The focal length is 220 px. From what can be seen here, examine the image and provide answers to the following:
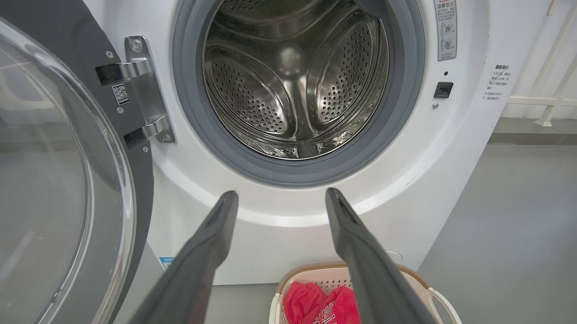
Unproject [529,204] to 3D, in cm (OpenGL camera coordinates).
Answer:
(85.6, -16.9, -72.9)

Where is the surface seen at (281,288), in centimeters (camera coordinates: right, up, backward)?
(-1.1, -22.6, -37.4)

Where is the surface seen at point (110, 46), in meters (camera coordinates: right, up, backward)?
(-0.176, 0.111, -0.209)

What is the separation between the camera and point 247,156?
34.9 cm

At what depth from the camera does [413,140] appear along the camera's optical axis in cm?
33.1

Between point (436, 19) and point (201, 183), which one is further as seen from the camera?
point (201, 183)

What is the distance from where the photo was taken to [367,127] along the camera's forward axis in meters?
0.35

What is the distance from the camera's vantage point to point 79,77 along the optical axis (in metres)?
0.18

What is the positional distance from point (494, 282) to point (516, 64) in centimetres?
52.7

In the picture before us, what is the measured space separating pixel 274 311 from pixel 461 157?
1.222 feet

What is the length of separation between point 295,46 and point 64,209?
1.700 ft

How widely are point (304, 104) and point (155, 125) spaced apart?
0.40 m

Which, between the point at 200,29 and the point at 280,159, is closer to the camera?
the point at 200,29

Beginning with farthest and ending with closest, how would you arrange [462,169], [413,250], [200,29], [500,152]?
[500,152] → [413,250] → [462,169] → [200,29]

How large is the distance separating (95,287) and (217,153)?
7.82 inches

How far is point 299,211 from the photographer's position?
39.8cm

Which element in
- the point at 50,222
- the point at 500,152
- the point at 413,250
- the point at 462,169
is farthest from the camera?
the point at 500,152

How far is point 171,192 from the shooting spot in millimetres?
343

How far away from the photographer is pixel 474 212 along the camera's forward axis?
0.70 meters

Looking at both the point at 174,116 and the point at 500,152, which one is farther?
the point at 500,152

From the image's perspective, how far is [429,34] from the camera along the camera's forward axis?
0.26 metres

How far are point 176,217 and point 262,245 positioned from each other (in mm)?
163

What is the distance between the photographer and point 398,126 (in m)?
0.32
